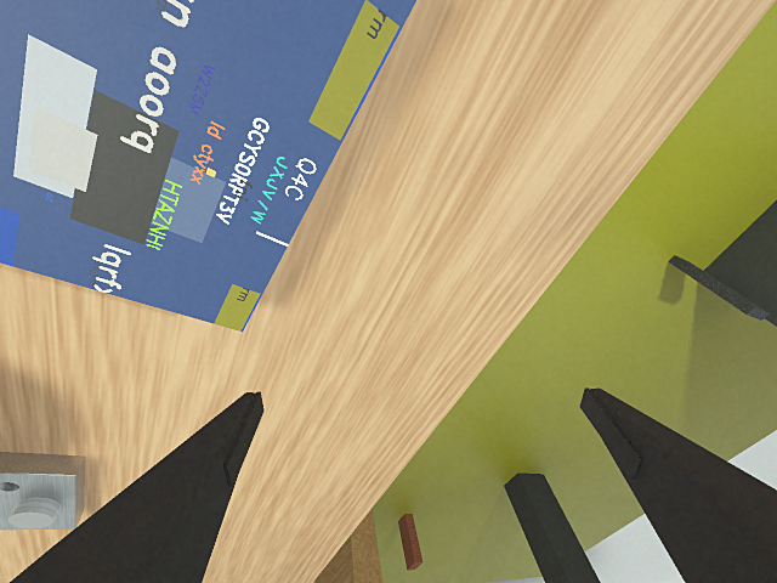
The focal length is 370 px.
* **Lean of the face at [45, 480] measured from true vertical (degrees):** 89
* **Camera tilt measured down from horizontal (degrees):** 52
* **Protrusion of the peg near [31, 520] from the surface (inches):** 0.4
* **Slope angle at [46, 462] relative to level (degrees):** 90
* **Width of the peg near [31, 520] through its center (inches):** 1.0
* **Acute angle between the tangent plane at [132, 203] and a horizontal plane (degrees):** 0
